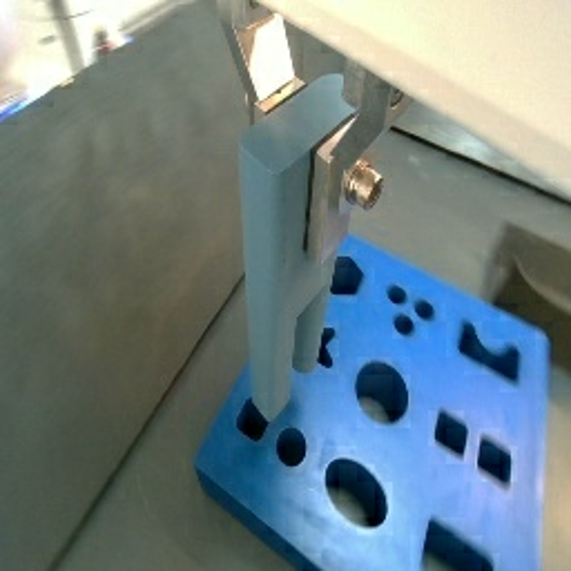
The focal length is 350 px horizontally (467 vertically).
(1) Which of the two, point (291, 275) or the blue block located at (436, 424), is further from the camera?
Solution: That would be the blue block located at (436, 424).
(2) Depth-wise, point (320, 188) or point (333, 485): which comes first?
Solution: Looks like point (320, 188).
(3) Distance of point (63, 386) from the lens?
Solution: Point (63, 386) sits about 27.0cm away.
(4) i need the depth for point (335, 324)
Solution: Depth: 31.7cm.
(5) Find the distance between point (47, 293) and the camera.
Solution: The camera is 26.9cm from point (47, 293).
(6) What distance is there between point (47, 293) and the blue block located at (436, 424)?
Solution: That's roughly 32.1cm.
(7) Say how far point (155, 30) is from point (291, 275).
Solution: My estimate is 30.3cm.
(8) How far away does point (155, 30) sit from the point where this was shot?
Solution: It's about 35.1cm away.
